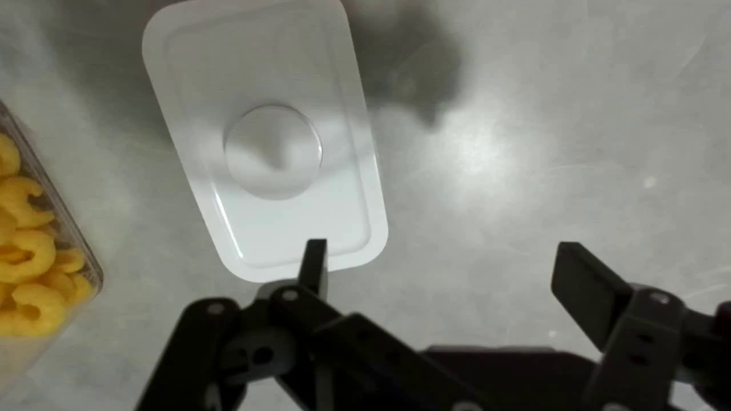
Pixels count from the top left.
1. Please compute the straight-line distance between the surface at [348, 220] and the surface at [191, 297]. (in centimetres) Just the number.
14.9
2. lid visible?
Yes
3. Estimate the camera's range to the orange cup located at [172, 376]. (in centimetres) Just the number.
Not in frame
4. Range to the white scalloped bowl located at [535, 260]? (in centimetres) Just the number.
No white scalloped bowl in this image
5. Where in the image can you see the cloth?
Cloth not found
